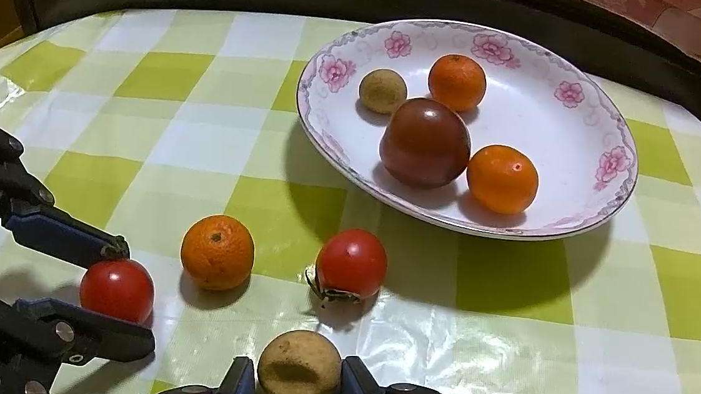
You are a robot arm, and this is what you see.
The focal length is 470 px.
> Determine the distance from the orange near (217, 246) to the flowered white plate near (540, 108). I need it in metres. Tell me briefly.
approx 0.211 meters
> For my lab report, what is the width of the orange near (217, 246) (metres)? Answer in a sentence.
That'd be about 0.030 meters.
